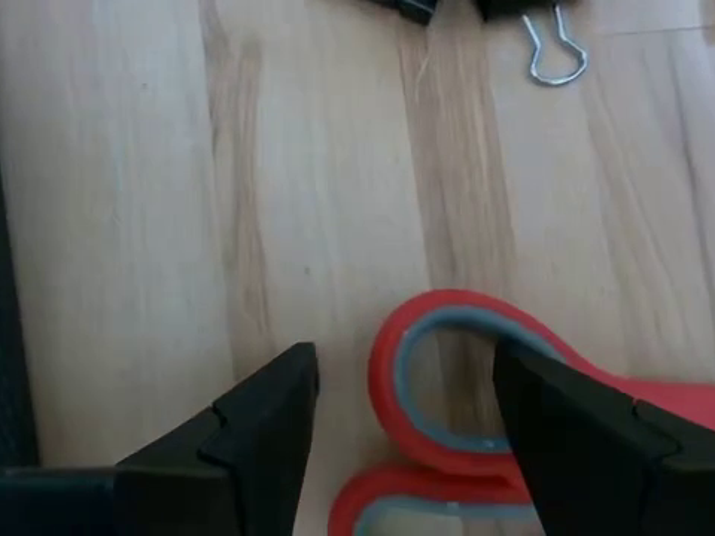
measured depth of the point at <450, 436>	9.7 cm.
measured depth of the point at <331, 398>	10.1 cm.
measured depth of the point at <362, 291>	10.3 cm.
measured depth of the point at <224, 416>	7.0 cm.
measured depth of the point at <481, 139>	10.9 cm.
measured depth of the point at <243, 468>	6.0 cm.
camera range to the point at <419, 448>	9.6 cm.
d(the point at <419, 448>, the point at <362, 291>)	3.4 cm.
